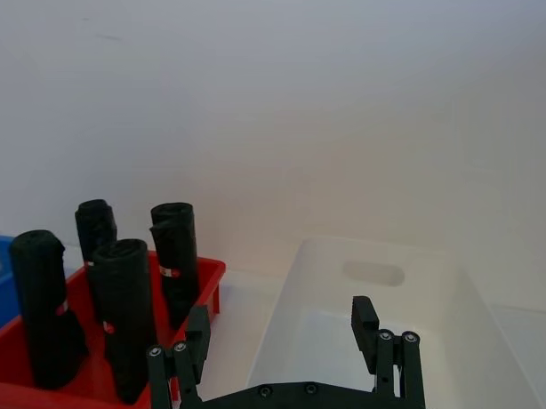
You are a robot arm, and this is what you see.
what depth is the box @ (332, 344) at 0.431 m
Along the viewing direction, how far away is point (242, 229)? 0.561 m
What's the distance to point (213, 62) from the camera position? 0.478 m
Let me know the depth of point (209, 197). 0.552 m
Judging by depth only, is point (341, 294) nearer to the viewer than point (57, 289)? no
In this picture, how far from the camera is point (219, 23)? 0.459 m
